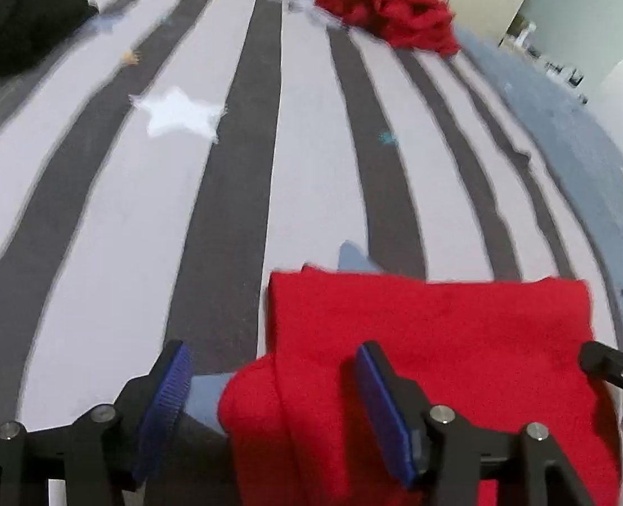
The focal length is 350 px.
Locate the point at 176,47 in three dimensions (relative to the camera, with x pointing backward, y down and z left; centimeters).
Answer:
(-27.6, -20.4, 12.7)

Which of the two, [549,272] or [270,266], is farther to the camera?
[549,272]

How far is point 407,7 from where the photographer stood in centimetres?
42.6

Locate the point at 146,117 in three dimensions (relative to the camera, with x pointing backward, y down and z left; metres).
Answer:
(-0.211, -0.098, 0.115)

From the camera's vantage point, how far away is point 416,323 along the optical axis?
15.2 centimetres

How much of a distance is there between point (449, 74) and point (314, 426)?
525 mm

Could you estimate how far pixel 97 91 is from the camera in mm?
212

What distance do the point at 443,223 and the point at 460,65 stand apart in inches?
17.74

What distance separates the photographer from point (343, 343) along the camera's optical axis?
0.141m

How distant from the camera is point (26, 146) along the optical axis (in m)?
0.166

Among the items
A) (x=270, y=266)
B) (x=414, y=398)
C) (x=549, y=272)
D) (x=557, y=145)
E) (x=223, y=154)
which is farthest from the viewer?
(x=557, y=145)

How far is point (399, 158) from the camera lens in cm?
27.1

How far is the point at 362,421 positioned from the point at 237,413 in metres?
0.048

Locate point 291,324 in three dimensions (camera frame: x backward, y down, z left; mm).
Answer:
(-144, 30, 8)

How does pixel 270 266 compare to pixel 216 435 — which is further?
pixel 270 266

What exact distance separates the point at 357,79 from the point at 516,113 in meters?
0.343

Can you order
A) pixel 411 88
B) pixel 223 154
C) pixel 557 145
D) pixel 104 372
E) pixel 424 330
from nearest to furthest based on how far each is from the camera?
pixel 104 372 → pixel 424 330 → pixel 223 154 → pixel 411 88 → pixel 557 145

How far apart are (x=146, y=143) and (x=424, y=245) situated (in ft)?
0.646

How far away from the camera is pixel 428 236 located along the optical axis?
0.232 metres

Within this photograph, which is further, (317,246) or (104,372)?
(317,246)

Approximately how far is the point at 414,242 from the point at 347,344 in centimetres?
10.8

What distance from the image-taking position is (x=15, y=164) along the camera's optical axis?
157 mm

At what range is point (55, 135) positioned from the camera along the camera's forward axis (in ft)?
0.585
